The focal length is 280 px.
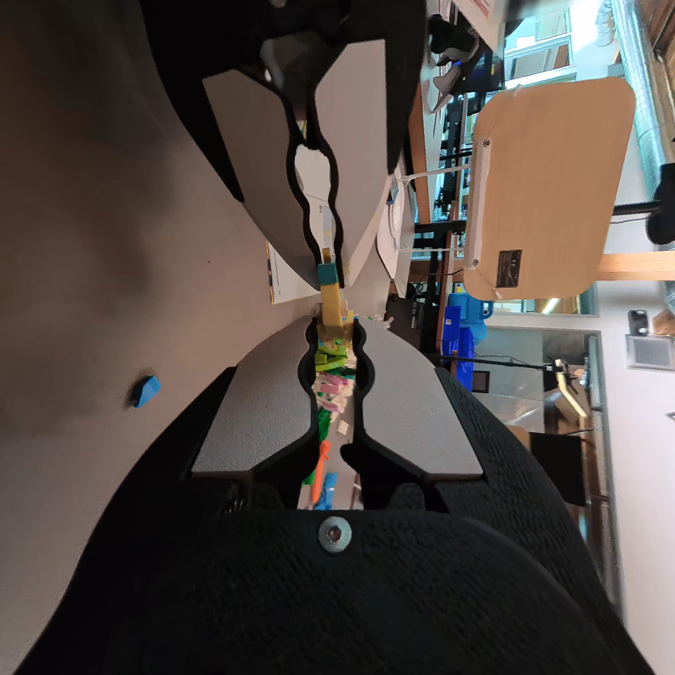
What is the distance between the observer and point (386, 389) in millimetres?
86

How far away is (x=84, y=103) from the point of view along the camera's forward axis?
11.7cm

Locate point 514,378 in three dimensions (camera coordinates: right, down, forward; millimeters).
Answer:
(2246, 524, 3593)

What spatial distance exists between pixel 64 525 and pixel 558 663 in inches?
6.78

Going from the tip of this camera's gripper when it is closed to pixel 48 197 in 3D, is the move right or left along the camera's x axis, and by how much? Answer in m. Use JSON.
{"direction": "left", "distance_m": 0.111}

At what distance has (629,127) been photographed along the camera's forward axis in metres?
0.449

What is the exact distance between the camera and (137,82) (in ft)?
0.442

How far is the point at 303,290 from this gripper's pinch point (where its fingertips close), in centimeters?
15.3

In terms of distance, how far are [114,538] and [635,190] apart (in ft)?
17.291

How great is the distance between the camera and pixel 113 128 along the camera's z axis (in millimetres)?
127

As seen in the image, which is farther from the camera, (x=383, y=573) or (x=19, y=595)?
(x=19, y=595)

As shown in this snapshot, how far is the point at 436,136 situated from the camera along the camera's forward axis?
0.831m

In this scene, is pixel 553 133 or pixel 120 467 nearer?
pixel 120 467

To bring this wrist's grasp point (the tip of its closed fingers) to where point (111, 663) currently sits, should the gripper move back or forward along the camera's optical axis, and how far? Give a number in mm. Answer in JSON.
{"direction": "back", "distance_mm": 107}

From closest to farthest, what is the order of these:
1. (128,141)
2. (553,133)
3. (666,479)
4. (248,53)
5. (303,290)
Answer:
(248,53)
(128,141)
(303,290)
(553,133)
(666,479)

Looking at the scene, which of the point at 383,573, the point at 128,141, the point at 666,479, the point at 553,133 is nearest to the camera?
the point at 383,573

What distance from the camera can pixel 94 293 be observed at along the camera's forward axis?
0.410 feet

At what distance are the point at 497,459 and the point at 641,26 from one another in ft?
22.213

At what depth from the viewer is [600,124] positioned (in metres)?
0.451

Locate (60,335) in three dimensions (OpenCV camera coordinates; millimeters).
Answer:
(-113, -1, 115)

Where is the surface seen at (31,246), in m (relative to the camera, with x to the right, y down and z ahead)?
(-0.114, -0.034, 0.106)

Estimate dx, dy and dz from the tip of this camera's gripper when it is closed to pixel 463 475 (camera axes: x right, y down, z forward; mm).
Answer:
(29, 39, -81)

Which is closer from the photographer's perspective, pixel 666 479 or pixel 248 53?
pixel 248 53

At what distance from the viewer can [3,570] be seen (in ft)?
0.345

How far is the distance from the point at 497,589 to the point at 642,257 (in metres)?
3.519

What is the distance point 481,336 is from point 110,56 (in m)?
2.461

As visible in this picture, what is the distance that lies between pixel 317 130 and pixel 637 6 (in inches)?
279.17
